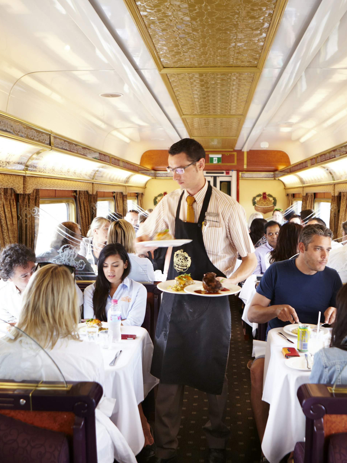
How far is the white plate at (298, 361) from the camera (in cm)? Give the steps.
Opposite edges: (284, 361), (313, 362)
Actual size: about 18.0 cm
Size in the image = sqrt((313 - 284)^2 + (362 - 361)^2) = 29 px
Focal length: about 400 px
Distance from the camera = focal length * actual size / size in the image = 400 * 18.0 / 29 = 248.3 cm
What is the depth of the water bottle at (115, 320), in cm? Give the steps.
Opposite edges: (113, 299), (116, 342)
Actual size: about 31.5 cm
Size in the image = sqrt((116 - 113)^2 + (342 - 299)^2) = 43 px
Distance from the camera = focal length * actual size / size in the image = 400 * 31.5 / 43 = 293.0 cm
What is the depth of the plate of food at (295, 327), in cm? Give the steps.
Opposite edges: (283, 331), (330, 329)
Actual size: about 35.1 cm
Size in the image = sqrt((330 - 283)^2 + (331 - 329)^2) = 47 px
Distance from the camera = focal length * actual size / size in the image = 400 * 35.1 / 47 = 298.7 cm
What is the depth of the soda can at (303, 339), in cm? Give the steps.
Opposite edges: (304, 324), (303, 352)
Actual size: about 18.8 cm
Size in the image = sqrt((304 - 303)^2 + (352 - 324)^2) = 28 px
Distance from the camera = focal length * actual size / size in the image = 400 * 18.8 / 28 = 268.6 cm
